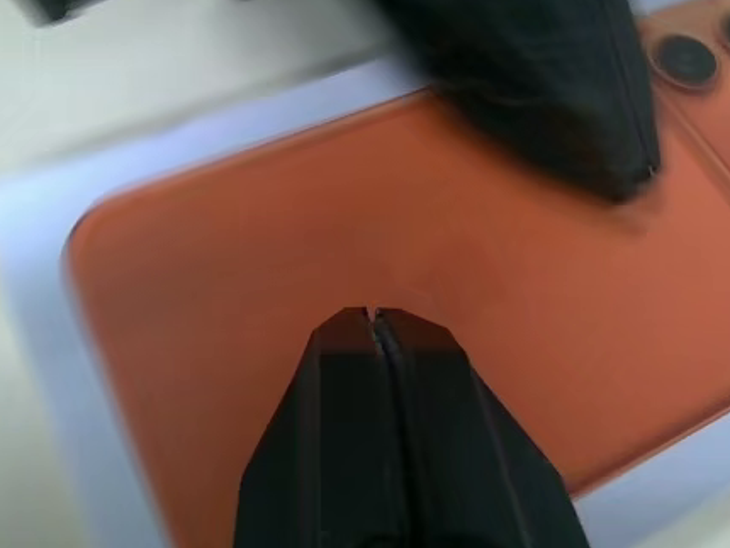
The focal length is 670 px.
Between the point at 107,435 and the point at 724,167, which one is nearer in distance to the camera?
the point at 107,435

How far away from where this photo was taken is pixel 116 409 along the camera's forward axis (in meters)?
0.095

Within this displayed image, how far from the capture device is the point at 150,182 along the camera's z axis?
0.115 metres

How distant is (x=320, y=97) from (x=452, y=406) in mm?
80

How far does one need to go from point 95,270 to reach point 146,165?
24 millimetres

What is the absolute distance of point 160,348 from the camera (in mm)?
98

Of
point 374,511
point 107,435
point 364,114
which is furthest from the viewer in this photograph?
point 364,114

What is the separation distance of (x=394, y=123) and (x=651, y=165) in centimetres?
4.6

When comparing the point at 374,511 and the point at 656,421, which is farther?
the point at 656,421

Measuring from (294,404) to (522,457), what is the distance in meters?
0.024

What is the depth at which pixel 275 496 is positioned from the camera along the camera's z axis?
0.062m

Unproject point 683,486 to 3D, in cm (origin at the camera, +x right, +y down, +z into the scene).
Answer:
(5.2, 3.5, 11.2)

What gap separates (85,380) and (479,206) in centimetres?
7.3

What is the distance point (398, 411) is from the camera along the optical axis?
71mm

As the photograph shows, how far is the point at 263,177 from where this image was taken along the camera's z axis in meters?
0.118

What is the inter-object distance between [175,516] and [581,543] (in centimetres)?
5.4

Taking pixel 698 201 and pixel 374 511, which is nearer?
pixel 374 511

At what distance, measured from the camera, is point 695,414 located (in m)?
0.115

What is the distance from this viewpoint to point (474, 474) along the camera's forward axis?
0.063 m

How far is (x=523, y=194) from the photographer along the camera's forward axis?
0.125 meters

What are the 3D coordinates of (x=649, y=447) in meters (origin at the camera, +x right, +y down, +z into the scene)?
(0.046, 0.028, 0.111)

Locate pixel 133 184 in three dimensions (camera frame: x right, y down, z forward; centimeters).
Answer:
(-4.1, -1.6, 11.5)

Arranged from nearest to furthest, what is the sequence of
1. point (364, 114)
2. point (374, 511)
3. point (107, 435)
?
point (374, 511) < point (107, 435) < point (364, 114)
